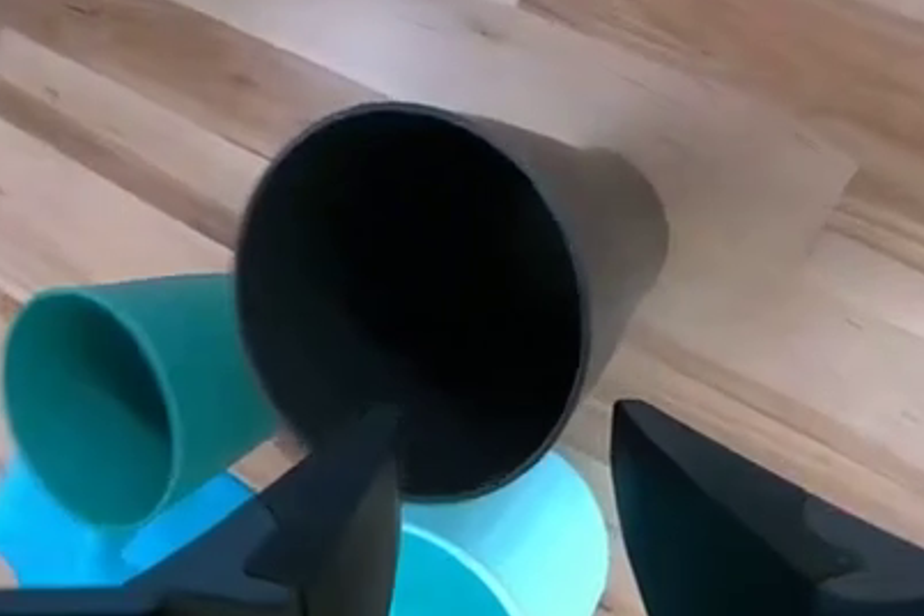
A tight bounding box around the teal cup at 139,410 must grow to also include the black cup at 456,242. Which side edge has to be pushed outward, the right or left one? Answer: right
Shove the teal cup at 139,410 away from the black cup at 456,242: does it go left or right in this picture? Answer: left
